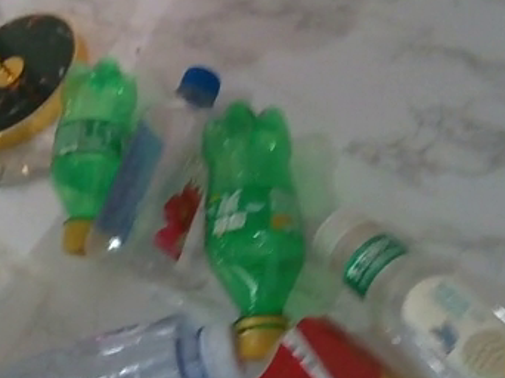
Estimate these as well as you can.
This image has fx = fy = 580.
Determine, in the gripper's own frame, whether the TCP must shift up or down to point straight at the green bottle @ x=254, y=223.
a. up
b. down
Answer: b.
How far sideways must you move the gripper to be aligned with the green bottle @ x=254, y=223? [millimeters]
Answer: 17 millimeters to the right
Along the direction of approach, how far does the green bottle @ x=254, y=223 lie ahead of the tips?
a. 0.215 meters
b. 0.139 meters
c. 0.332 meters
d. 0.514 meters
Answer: a.
